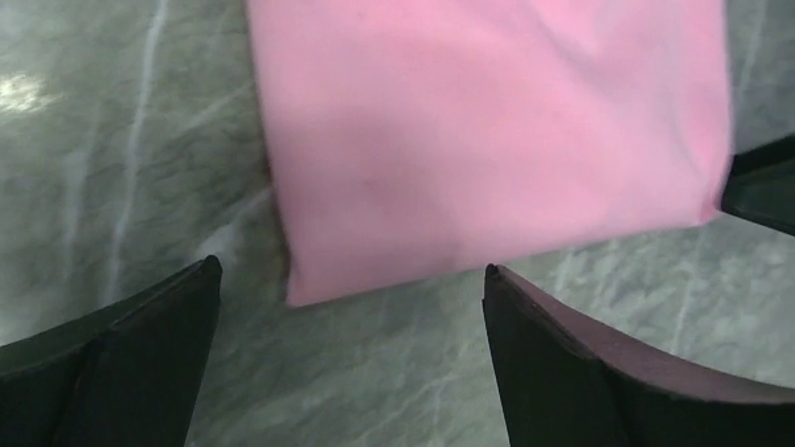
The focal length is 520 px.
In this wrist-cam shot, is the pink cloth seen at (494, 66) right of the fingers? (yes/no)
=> yes
